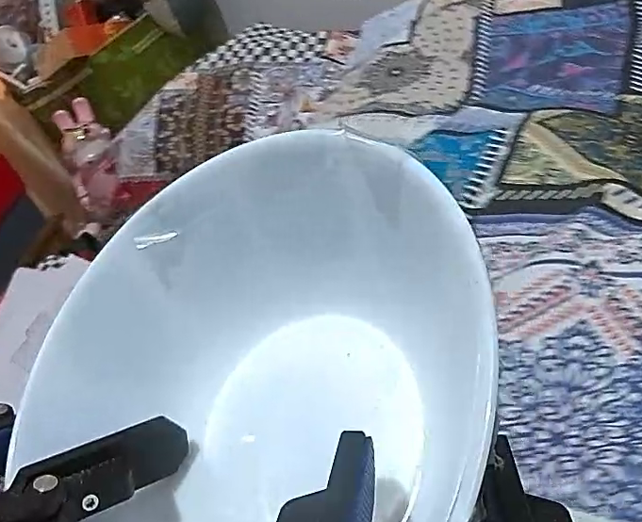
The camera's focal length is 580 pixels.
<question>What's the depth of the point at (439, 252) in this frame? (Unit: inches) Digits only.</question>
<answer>4.7</answer>
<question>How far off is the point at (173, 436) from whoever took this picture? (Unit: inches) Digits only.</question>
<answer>6.3</answer>
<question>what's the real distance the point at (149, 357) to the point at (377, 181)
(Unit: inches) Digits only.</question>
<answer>3.5</answer>
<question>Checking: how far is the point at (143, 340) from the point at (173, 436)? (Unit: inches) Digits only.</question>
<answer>1.2</answer>
